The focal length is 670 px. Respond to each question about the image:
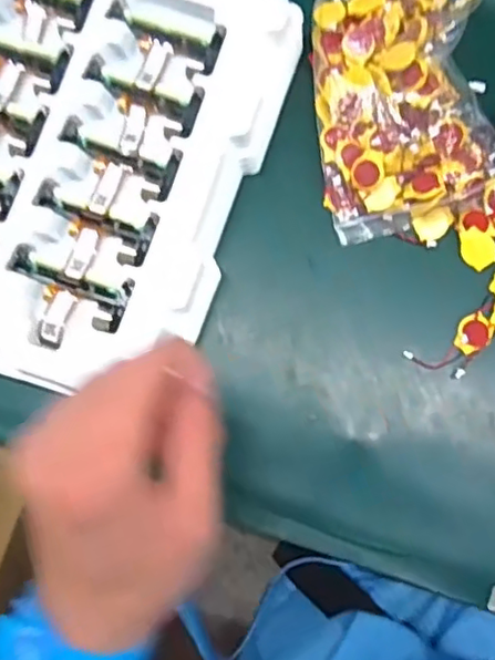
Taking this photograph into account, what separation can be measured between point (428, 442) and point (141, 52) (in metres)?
0.277

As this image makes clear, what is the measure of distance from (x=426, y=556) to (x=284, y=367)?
0.132 m

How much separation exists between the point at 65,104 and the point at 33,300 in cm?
10.9

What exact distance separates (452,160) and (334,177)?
7.0 cm

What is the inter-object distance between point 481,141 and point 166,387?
256 millimetres

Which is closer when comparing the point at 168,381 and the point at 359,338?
the point at 168,381

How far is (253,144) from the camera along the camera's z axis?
39.0 cm

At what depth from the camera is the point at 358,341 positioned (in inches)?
15.49

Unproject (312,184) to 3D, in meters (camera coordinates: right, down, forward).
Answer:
(0.040, -0.089, 0.405)

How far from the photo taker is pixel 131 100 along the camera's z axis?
385mm

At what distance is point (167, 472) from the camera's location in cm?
24.8

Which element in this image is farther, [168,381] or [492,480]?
[492,480]

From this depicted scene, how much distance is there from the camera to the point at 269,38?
0.378m

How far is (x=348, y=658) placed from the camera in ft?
1.168

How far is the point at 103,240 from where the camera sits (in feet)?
1.252

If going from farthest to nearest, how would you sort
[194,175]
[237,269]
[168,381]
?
[237,269] → [194,175] → [168,381]

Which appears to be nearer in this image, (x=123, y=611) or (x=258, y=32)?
(x=123, y=611)

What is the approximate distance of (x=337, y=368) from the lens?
1.294 feet

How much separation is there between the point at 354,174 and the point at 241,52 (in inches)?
3.68

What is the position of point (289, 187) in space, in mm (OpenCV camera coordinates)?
(26, -88, 408)

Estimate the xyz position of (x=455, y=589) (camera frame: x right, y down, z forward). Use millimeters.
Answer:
(115, 142, 371)

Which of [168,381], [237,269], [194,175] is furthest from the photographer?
[237,269]

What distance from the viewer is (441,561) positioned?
14.71 inches
